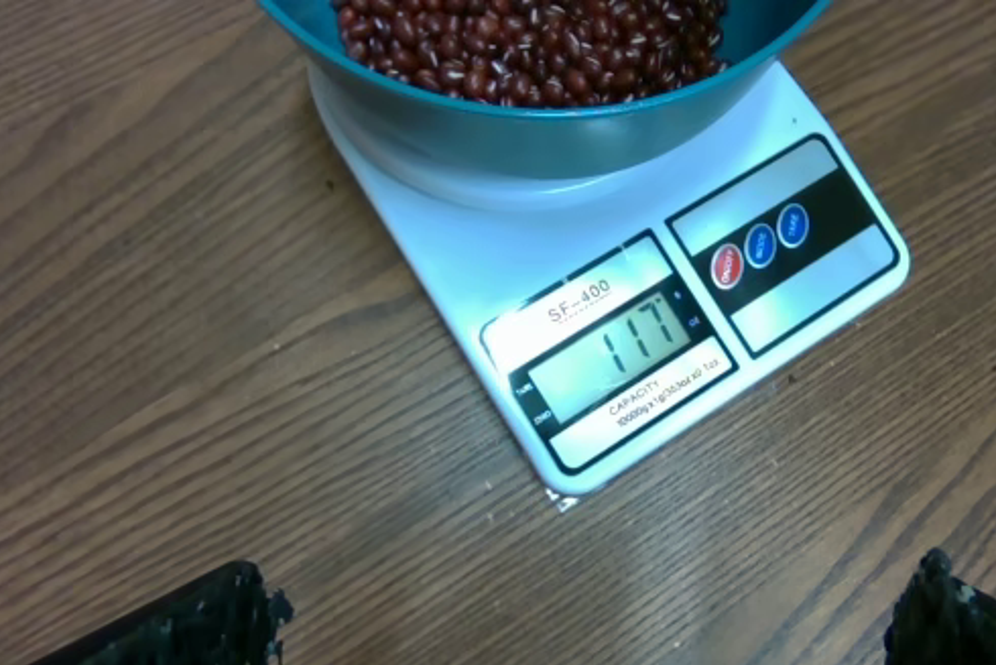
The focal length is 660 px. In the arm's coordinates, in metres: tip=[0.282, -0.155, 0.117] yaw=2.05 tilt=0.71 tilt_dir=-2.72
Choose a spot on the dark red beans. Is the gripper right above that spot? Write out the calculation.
Dark red beans: pixel (533, 41)
Going straight down, the gripper lands at: (570, 566)
Gap right in the image ~ -0.016 m
Gap up in the image ~ 0.151 m
Image right, in the arm's axes = (cos(yaw), sin(yaw)) = (cos(2.05), sin(2.05)) = (-0.461, 0.887)
Image up, in the arm's axes = (-sin(yaw), cos(yaw)) = (-0.887, -0.461)
Move = gap right * image right + gap up * image up = -0.016 * (-0.461, 0.887) + 0.151 * (-0.887, -0.461) = (-0.127, -0.084) m
Goal = tip + move = (0.282, -0.155) + (-0.127, -0.084) = (0.155, -0.239) m
Length of the move = sqrt((-0.127)**2 + (-0.084)**2) = 0.152 m
Lined up (within 0.02 m)? 0.152 >= 0.02, so no
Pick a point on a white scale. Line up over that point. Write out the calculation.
White scale: pixel (614, 306)
Going straight down, the gripper lands at: (570, 566)
Gap right in the image ~ 0.012 m
Gap up in the image ~ 0.084 m
Image right, in the arm's axes = (cos(yaw), sin(yaw)) = (cos(2.05), sin(2.05)) = (-0.461, 0.887)
Image up, in the arm's axes = (-sin(yaw), cos(yaw)) = (-0.887, -0.461)
Move = gap right * image right + gap up * image up = 0.012 * (-0.461, 0.887) + 0.084 * (-0.887, -0.461) = (-0.080, -0.028) m
Goal = tip + move = (0.282, -0.155) + (-0.080, -0.028) = (0.202, -0.183) m
Length of the move = sqrt((-0.080)**2 + (-0.028)**2) = 0.085 m
Lined up before moving (within 0.02 m)? 0.085 >= 0.02, so no
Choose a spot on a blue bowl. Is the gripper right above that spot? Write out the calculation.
Blue bowl: pixel (551, 133)
Going straight down, the gripper lands at: (570, 566)
Gap right in the image ~ -0.009 m
Gap up in the image ~ 0.097 m
Image right, in the arm's axes = (cos(yaw), sin(yaw)) = (cos(2.05), sin(2.05)) = (-0.461, 0.887)
Image up, in the arm's axes = (-sin(yaw), cos(yaw)) = (-0.887, -0.461)
Move = gap right * image right + gap up * image up = -0.009 * (-0.461, 0.887) + 0.097 * (-0.887, -0.461) = (-0.082, -0.053) m
Goal = tip + move = (0.282, -0.155) + (-0.082, -0.053) = (0.200, -0.208) m
Length of the move = sqrt((-0.082)**2 + (-0.053)**2) = 0.098 m
Lined up (within 0.02 m)? 0.098 >= 0.02, so no
